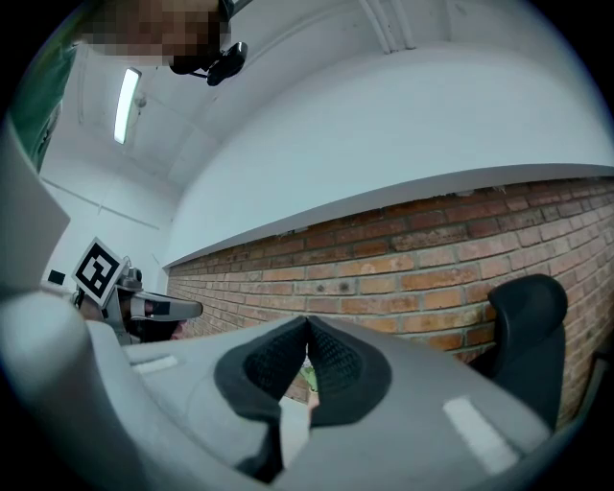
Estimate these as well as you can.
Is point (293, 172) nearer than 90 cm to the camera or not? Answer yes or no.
Yes.
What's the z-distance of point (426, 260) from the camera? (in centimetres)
34.8 cm, roughly.
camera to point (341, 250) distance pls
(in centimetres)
It's roughly 49.8 cm from the lens.
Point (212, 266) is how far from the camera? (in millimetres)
983 mm.
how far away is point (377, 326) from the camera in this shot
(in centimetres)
Close to 36.6 cm.
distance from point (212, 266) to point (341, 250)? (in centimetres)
Somewhere around 98.6 cm.
